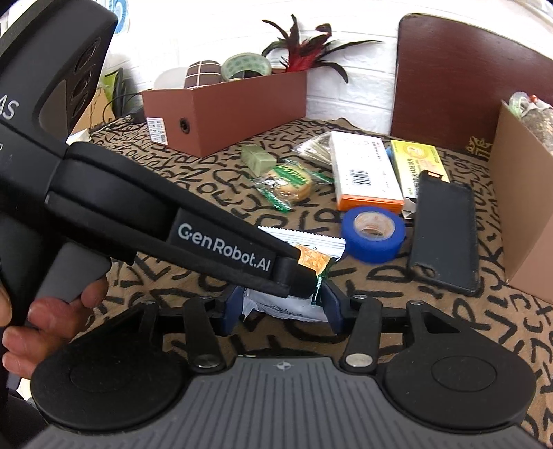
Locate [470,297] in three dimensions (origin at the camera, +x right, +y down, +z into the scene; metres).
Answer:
(0.151, 0.060, 0.163)

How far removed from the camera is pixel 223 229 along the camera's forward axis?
0.07m

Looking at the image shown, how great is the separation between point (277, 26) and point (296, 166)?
342 mm

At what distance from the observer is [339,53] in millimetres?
434

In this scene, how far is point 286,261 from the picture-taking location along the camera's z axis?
0.09m

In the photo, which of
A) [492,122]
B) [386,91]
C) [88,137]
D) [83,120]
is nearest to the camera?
[492,122]

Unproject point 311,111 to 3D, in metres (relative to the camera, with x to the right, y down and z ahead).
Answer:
(0.062, -0.254, 0.544)

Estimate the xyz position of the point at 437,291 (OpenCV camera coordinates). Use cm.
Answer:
(12.1, 5.3, 17.4)

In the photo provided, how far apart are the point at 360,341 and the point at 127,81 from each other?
1.22m

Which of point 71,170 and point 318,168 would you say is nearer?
point 71,170

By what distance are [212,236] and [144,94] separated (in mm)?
459

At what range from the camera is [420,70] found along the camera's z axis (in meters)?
0.35

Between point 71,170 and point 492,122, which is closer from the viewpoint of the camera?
point 71,170

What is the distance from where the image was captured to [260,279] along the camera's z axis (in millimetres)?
78

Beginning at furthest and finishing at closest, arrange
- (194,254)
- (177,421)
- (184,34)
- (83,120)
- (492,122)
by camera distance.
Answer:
(83,120), (184,34), (492,122), (194,254), (177,421)

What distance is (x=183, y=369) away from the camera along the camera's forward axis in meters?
0.05

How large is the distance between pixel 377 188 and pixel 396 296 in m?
0.12

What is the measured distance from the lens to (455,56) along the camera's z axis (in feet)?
0.98

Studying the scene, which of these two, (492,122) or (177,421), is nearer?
(177,421)

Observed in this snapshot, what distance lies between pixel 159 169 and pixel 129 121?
0.41m

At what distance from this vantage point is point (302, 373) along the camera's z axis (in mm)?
54

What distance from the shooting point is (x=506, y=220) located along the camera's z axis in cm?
21.5

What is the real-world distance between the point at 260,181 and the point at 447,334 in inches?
9.55
